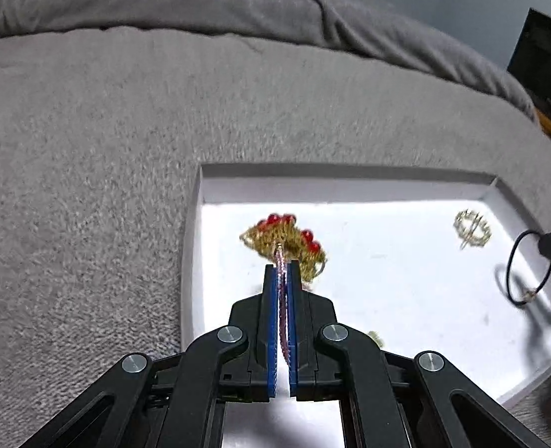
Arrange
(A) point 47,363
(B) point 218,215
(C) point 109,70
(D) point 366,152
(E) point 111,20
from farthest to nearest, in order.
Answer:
(E) point 111,20 → (C) point 109,70 → (D) point 366,152 → (B) point 218,215 → (A) point 47,363

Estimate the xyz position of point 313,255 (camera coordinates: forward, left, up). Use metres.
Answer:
(0.199, -0.024, -0.021)

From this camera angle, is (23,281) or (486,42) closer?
(23,281)

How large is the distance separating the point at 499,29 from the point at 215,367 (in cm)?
212.8

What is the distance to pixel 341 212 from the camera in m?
0.235

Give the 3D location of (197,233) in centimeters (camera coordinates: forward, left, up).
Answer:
(18.3, 4.7, -0.6)

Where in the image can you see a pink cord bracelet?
(281, 303)

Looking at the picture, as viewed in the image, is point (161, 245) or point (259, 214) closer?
point (161, 245)

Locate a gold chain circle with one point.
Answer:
[473, 229]

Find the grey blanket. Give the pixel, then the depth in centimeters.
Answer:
[57,192], 19.6 centimeters

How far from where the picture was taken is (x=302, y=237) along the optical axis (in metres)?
0.200

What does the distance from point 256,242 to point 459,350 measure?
154 millimetres

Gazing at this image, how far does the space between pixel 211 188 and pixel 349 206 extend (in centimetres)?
10.7

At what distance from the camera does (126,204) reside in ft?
0.672

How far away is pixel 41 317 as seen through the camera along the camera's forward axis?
13.4 cm

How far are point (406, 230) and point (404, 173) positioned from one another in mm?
47

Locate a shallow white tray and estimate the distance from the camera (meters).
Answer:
[384, 180], 0.236 meters

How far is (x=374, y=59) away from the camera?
0.582m

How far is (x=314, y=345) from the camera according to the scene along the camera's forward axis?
0.259ft

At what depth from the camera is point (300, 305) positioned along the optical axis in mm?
95

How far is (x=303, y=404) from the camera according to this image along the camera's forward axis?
13.6 cm
